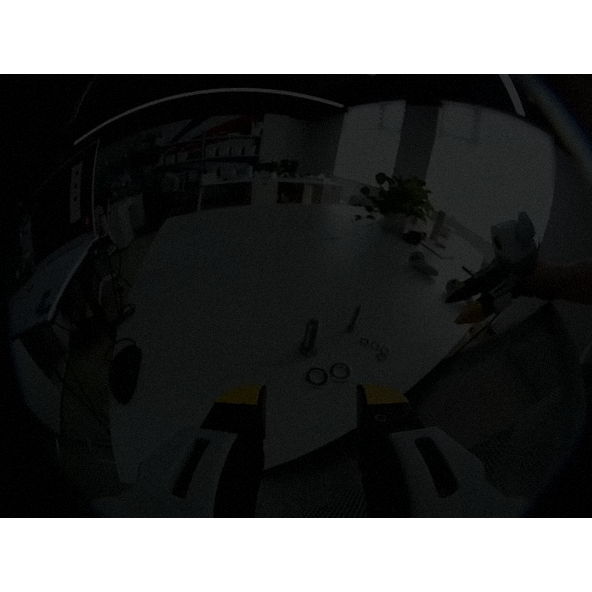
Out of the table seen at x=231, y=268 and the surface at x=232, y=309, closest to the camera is the surface at x=232, y=309.
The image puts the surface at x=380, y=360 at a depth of 12.6 inches.
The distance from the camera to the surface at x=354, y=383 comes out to 11.0 inches.
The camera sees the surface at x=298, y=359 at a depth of 12.0 inches.
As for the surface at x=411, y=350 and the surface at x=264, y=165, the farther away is the surface at x=264, y=165.
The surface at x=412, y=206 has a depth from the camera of 32.2 inches.
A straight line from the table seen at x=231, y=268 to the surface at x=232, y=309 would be 6.2 inches long.
